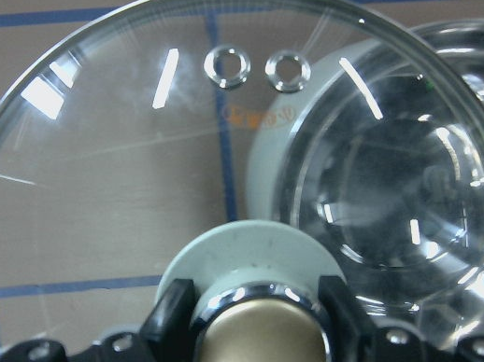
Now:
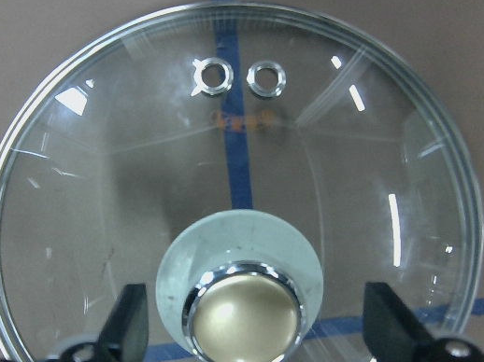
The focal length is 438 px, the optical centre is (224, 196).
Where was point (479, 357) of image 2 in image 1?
on the gripper
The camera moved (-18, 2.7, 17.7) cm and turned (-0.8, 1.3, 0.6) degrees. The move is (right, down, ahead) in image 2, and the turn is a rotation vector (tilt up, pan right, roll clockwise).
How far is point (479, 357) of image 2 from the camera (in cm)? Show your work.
In image 1: it moves with the camera, so can't triangulate
Depth by eye ≈ 10.0 cm
